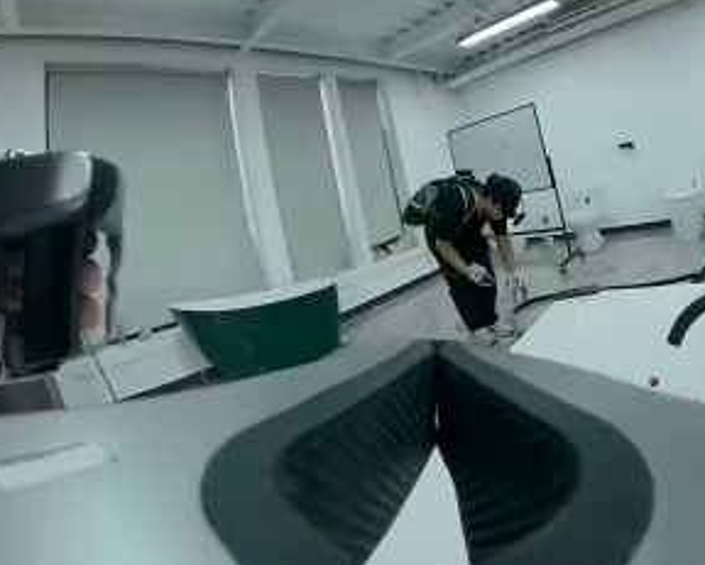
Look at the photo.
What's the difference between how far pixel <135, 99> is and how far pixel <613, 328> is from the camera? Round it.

6 ft.

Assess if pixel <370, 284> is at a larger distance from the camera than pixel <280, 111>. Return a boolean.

True

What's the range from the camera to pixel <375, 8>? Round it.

10 ft.

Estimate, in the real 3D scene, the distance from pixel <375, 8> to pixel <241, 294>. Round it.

10 ft.

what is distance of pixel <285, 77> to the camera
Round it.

12 ft.

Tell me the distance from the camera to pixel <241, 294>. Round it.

12 ft.

